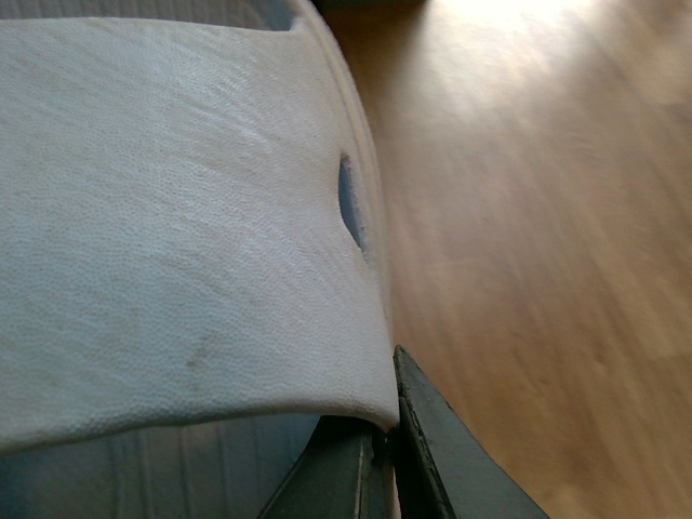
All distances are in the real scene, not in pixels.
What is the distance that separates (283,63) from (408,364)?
5.9 centimetres

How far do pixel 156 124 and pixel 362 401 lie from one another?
0.058 metres

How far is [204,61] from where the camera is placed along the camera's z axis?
3.15 inches

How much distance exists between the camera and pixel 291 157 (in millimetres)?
72

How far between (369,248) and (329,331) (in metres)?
0.022

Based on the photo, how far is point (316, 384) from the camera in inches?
2.73

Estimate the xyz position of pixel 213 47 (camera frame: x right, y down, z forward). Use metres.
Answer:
(-0.024, -0.040, 0.078)

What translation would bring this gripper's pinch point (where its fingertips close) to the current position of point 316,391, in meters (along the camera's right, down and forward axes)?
(-0.013, -0.002, -0.031)

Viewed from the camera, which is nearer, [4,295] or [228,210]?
[4,295]

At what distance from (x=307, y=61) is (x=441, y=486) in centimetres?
7.7

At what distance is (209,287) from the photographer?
6.3 centimetres

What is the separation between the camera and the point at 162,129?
7.0cm

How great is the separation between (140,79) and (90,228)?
0.030 meters

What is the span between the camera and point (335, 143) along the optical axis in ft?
0.264

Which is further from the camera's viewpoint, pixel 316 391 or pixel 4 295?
pixel 316 391

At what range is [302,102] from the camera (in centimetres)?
7.9

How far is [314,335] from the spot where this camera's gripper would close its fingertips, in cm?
4.0

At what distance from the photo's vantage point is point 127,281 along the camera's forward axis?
6.1 cm

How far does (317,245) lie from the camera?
0.067 m

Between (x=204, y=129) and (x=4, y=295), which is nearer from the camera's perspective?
(x=4, y=295)

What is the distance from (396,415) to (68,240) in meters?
0.059

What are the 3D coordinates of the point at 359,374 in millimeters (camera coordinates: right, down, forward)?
(2, 19, 74)

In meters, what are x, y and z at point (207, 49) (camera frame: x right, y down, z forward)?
(-0.026, -0.040, 0.080)
